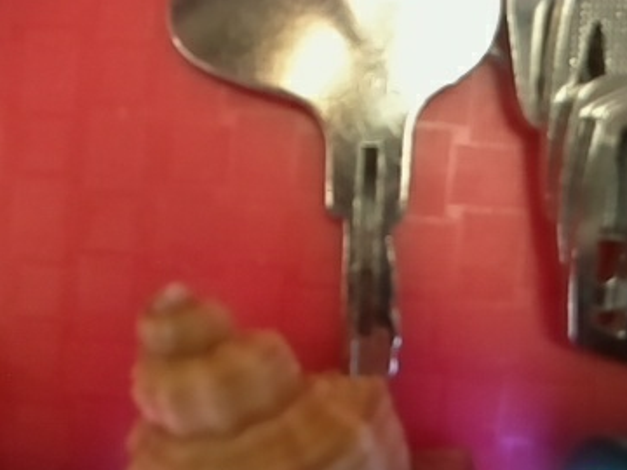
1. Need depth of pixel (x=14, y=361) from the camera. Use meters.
0.064 m
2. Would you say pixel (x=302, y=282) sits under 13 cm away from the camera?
yes
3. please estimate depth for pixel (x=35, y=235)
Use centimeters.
6.4 cm
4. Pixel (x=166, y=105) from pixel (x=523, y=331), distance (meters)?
0.045 m
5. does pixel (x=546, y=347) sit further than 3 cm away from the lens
yes
